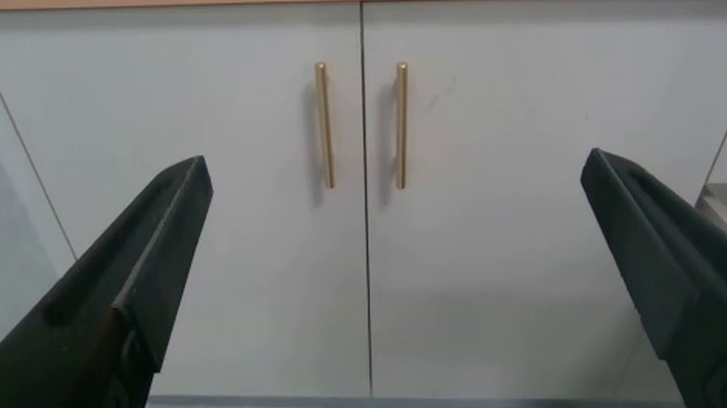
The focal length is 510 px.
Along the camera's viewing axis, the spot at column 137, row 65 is 0.49 meters out.
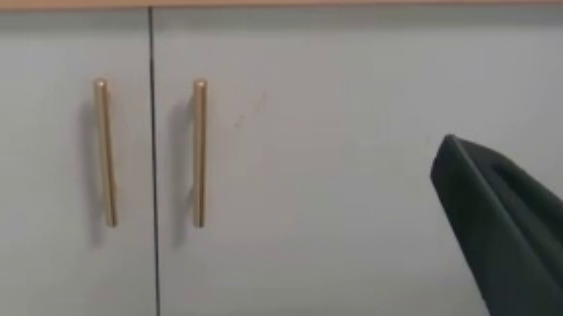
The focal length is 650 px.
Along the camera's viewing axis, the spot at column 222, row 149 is 0.55 meters out.
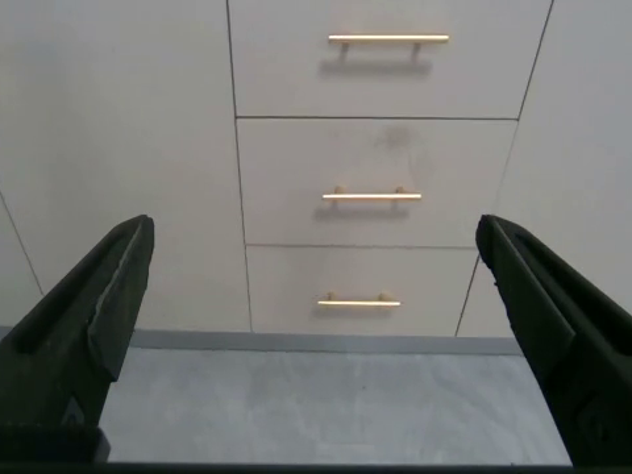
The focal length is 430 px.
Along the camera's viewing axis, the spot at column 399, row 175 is 0.66 meters out.
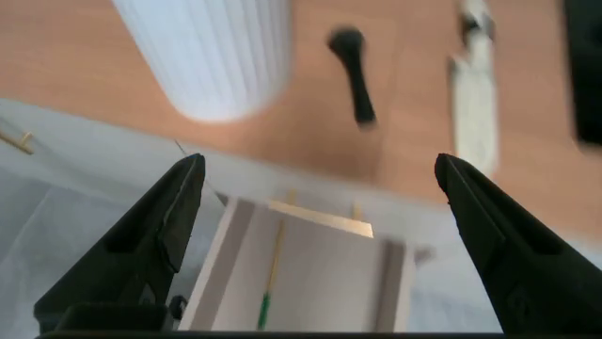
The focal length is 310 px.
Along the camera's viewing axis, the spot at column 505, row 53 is 0.36 meters out.
